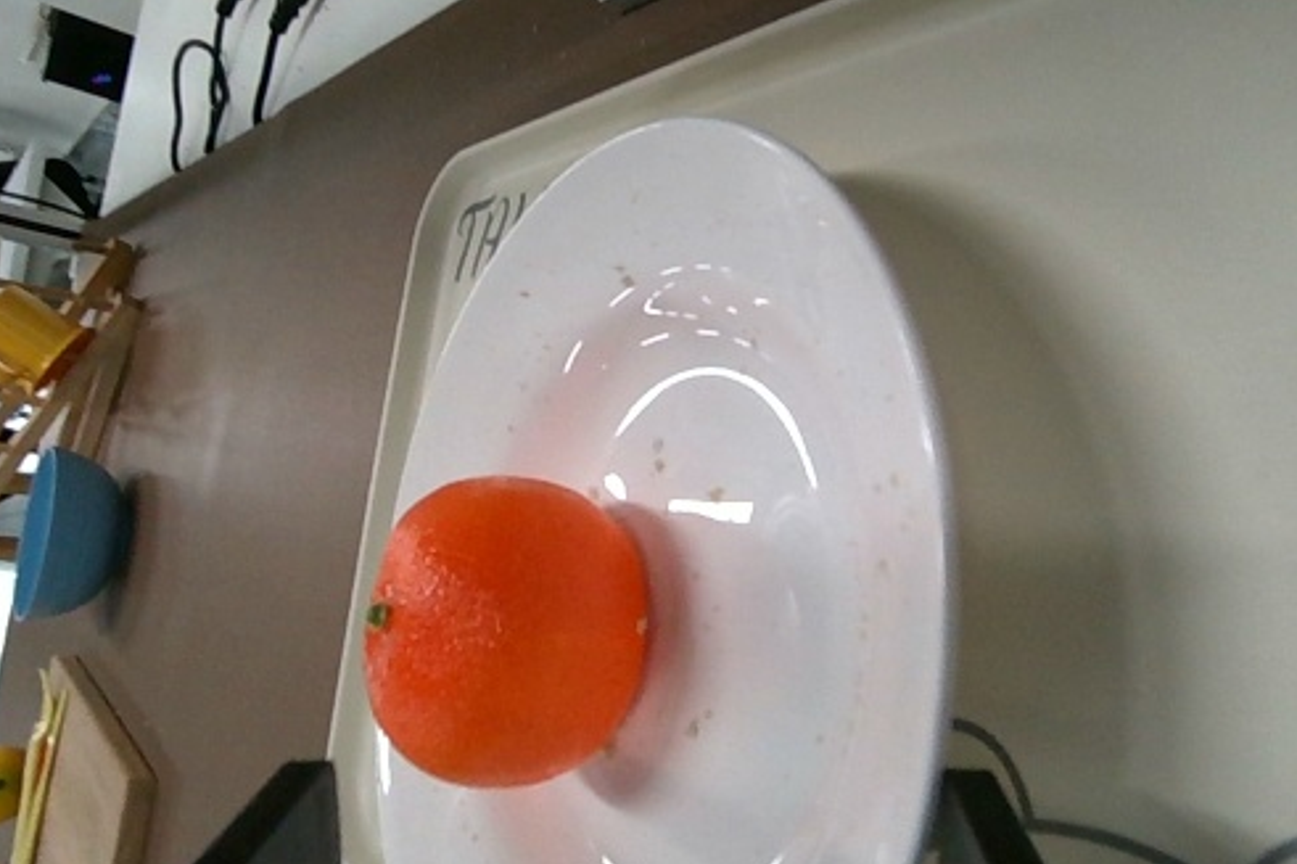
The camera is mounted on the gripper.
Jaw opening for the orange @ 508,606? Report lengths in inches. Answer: 2.5
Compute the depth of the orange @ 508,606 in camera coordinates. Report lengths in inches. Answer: 8.6
